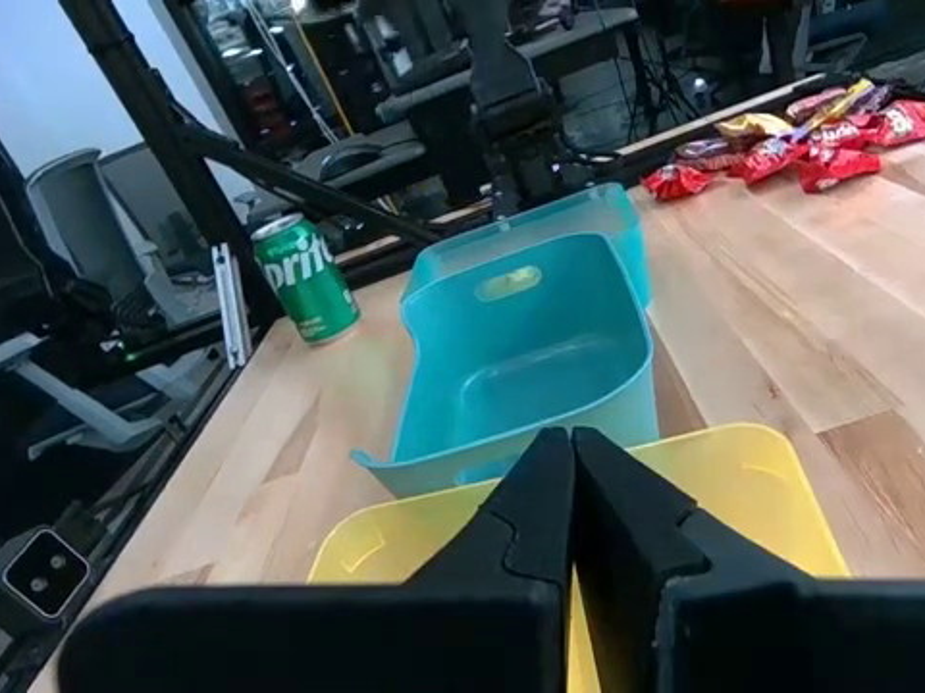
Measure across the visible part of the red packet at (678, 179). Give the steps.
Physical size ≈ 6.0 cm
Edge pixels: (645, 188), (705, 173)
Size in pixels = √((705 - 645)² + (188 - 173)²) = 62 px
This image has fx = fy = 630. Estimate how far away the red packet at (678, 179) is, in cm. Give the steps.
Depth = focal length · physical size / size in pixels = 630 · 6.0 / 62 = 61.0 cm
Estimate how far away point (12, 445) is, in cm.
204.7
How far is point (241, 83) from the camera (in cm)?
342.3
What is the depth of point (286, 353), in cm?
65.0
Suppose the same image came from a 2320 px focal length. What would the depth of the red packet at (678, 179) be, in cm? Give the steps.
Depth = focal length · physical size / size in pixels = 2320 · 6.0 / 62 = 224.5 cm
